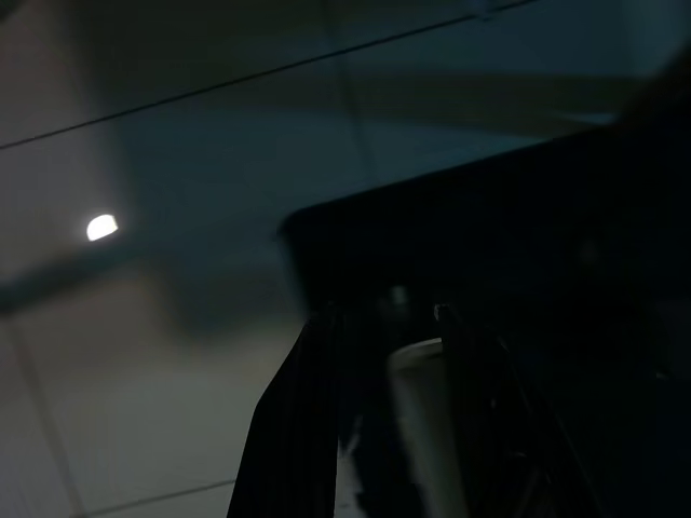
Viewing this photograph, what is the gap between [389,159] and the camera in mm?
616

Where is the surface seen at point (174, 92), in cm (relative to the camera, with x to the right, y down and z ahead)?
(-25.4, -23.3, 61.4)

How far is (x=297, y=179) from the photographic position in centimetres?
62.2

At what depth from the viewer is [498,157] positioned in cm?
61.2

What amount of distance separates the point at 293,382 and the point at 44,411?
0.790m

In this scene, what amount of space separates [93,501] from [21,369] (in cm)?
24.1

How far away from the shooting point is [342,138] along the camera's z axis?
2.016 feet

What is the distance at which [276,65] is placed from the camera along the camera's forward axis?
60.7 cm

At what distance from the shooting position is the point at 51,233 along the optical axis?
0.638 m

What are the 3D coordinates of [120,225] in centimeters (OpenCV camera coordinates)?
(-34.1, -4.5, 63.4)

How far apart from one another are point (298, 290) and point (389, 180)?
20.7 centimetres

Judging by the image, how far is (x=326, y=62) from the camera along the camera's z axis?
60.6 cm

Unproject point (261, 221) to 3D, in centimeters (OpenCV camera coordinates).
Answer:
(-13.1, -5.0, 63.0)

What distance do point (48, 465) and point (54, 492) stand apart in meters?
0.047

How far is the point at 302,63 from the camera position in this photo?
60.7cm

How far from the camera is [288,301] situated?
643mm

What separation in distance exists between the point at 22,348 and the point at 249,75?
54.1 cm

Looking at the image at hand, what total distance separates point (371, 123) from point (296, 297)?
27.2 centimetres
